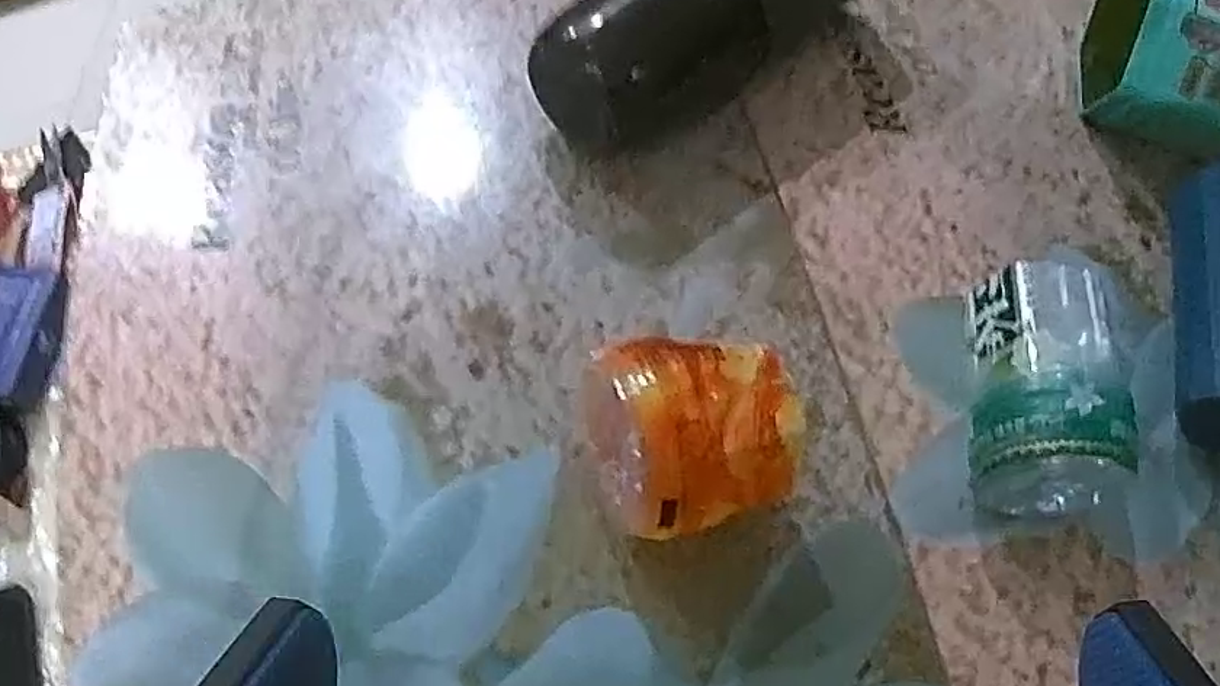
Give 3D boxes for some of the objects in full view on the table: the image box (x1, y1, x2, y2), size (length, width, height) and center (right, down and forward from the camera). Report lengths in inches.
1. clear green plastic container: [967, 260, 1139, 520], [3.4, 2.2, 2.6], [6.1, 0.9, 12.0] in

